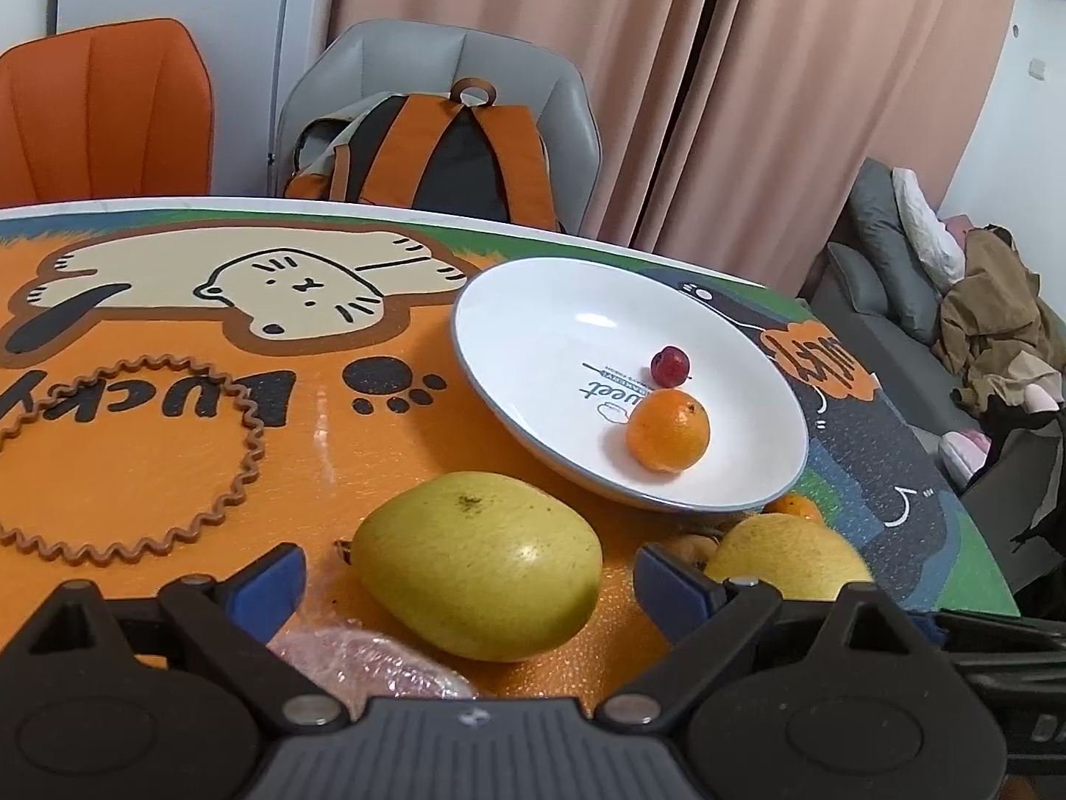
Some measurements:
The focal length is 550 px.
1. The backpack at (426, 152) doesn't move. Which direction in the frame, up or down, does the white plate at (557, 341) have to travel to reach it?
up
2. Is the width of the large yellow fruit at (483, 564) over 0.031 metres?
Yes
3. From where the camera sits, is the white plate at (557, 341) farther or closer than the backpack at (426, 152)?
closer
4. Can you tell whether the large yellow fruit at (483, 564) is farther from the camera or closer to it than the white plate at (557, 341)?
closer
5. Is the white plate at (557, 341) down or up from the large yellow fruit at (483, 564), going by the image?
up
